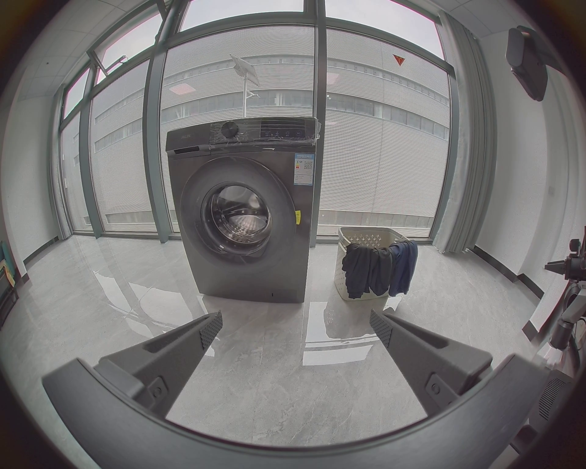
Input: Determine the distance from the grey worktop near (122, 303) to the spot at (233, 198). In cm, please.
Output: I can't spot any grey worktop.
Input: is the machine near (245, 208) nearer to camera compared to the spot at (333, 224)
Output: Yes.
